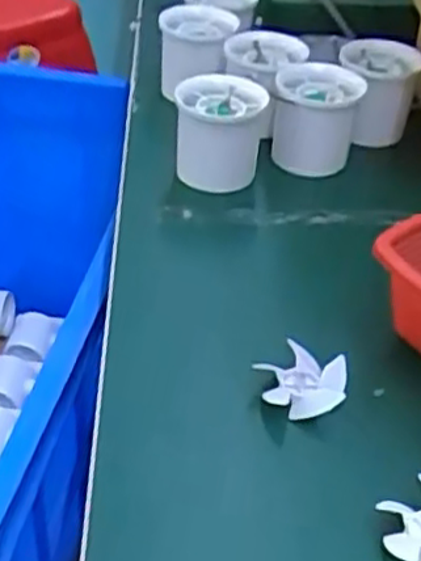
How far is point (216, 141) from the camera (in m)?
0.472
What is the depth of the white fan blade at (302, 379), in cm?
37.6
